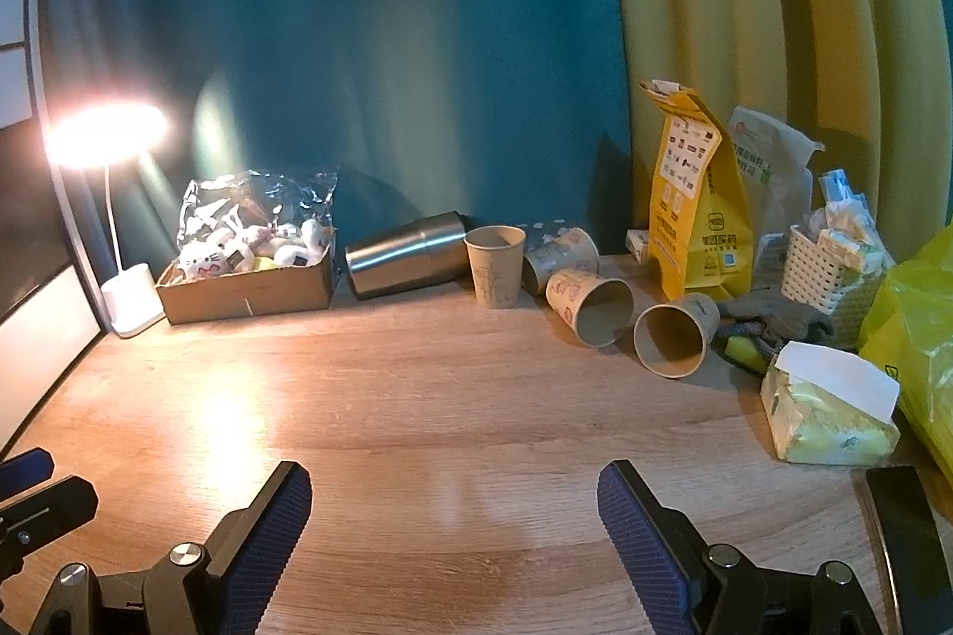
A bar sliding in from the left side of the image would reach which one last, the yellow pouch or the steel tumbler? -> the yellow pouch
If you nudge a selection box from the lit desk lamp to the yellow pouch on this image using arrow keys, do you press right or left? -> right
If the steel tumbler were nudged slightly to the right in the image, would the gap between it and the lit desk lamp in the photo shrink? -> no
